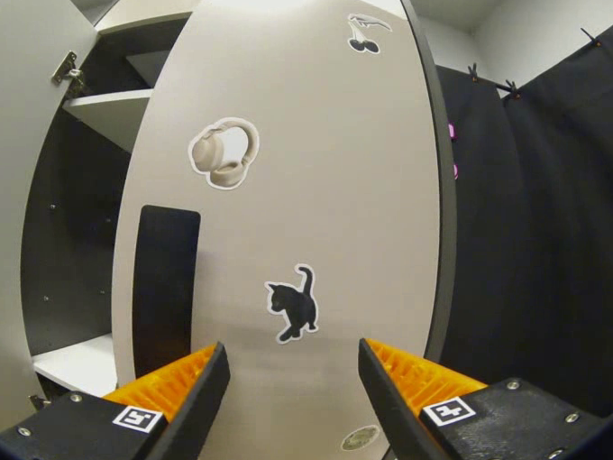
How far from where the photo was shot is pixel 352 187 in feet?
0.726

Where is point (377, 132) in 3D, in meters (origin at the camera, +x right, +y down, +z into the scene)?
(0.063, -0.095, 0.231)

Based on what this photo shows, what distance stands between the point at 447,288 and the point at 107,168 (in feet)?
1.981

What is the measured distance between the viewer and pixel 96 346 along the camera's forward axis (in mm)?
390

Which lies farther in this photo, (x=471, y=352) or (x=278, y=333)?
(x=471, y=352)

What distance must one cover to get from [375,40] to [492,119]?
28.98 inches

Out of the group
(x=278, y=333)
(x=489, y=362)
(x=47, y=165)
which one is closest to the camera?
(x=278, y=333)

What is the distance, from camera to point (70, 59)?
0.239 m

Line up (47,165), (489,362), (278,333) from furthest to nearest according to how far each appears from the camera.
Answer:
(489,362) > (47,165) > (278,333)

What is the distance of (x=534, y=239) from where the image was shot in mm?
665

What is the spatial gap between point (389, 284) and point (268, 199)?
12.1 cm

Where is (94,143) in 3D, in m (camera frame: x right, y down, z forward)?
(-0.386, -0.171, 0.397)

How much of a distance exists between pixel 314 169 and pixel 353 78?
0.380 feet

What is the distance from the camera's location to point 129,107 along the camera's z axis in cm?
31.5

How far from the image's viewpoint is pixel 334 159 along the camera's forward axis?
0.221 metres

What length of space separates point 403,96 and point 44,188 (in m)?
0.495

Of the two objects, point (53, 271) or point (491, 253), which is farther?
point (491, 253)

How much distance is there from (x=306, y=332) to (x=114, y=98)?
395mm

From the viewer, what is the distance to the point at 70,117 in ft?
1.011

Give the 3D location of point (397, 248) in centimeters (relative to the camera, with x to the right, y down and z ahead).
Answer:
(7.3, 1.8, 22.3)

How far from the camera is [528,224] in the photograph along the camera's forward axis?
67.5 cm

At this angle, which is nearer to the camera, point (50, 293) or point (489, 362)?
point (50, 293)

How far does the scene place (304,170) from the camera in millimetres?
216
